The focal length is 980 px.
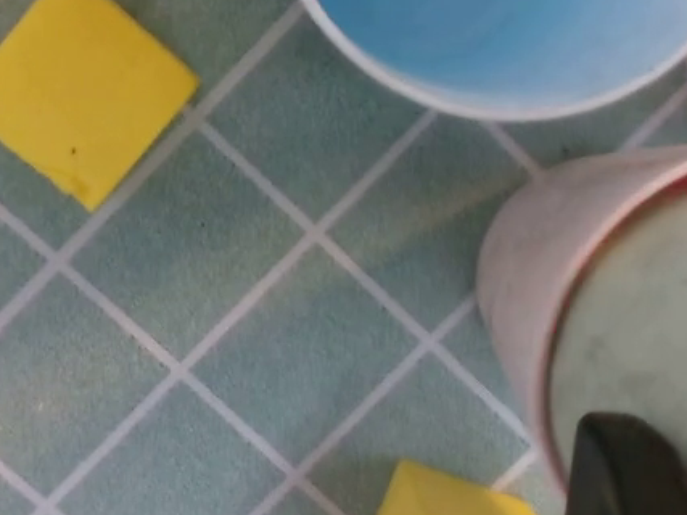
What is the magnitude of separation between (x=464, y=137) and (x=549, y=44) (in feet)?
0.178

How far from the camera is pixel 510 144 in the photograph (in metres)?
0.244

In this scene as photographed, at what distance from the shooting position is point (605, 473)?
104mm

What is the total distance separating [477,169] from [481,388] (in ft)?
0.181

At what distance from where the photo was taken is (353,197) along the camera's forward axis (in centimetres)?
24.1

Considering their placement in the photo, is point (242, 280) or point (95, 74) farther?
point (242, 280)

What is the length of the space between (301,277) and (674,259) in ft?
0.400

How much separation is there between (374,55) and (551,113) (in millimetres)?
86

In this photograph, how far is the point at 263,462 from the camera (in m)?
0.247

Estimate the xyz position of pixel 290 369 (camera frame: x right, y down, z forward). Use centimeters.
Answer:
(-1.3, 2.8, 24.5)

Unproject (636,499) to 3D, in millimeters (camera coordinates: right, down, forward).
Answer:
(27, 23, 95)

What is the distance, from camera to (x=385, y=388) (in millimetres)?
248

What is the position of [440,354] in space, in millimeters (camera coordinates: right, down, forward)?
(24, 25, 248)

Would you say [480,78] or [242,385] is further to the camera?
[242,385]

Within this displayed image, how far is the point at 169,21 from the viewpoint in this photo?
0.231 metres

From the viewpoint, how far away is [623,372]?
12.9 cm

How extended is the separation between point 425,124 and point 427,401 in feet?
0.228

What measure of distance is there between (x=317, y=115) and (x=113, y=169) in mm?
59

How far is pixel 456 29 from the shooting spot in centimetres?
23.3

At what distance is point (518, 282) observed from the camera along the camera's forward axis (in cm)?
18.5

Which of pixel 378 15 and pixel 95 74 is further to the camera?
pixel 378 15
